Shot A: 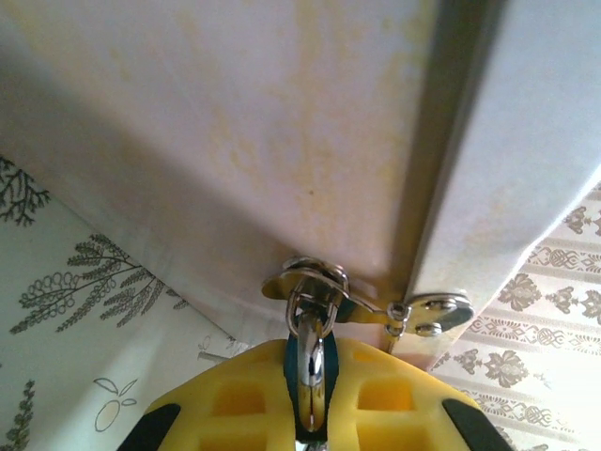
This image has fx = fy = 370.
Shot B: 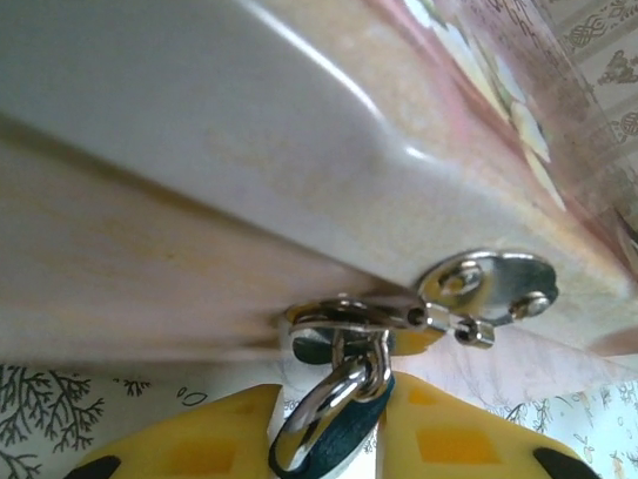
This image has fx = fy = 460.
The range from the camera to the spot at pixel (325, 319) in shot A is 75mm.
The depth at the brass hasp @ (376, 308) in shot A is 88mm.
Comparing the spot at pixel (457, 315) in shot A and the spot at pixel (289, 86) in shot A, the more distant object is the spot at pixel (457, 315) in shot A.
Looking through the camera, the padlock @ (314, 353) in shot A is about 70mm away.
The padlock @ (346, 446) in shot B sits 78mm from the camera.
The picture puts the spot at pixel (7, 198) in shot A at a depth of 66mm.
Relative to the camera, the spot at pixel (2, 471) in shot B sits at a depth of 75mm.
